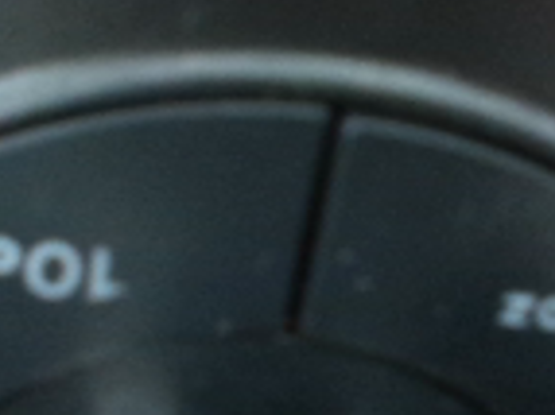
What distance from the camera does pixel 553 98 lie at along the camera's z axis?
0.054 metres

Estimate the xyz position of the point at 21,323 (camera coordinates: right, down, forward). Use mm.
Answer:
(-12, 6, 59)

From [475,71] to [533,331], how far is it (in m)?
0.015

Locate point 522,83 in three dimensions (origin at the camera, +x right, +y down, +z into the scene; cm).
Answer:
(1.1, -0.6, 5.4)

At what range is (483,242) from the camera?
57 millimetres

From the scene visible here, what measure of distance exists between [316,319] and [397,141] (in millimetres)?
11

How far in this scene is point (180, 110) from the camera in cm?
5.3

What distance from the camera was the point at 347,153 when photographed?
0.055 meters

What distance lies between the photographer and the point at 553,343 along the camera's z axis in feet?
0.198

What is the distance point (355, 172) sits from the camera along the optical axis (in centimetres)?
5.5

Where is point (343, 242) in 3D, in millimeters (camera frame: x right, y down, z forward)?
(3, 2, 57)

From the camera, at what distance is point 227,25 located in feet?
0.170

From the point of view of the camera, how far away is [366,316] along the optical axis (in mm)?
59

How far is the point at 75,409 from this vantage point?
62 millimetres
